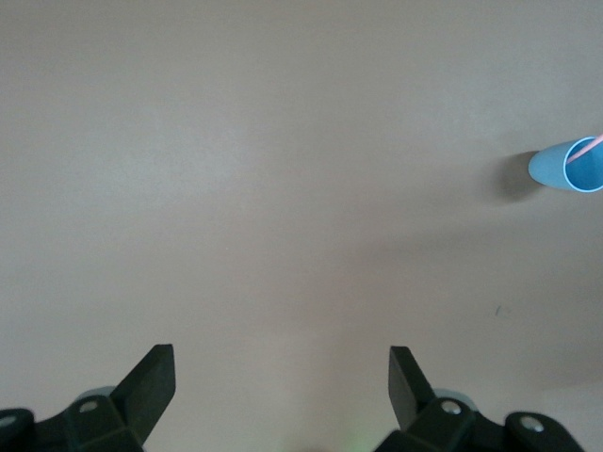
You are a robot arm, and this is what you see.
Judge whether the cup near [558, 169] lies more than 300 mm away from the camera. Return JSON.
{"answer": true}
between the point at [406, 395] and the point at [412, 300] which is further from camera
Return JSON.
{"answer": "point at [412, 300]"}
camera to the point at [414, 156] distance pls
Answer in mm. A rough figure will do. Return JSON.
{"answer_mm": 615}
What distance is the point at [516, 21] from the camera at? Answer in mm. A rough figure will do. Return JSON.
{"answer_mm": 580}
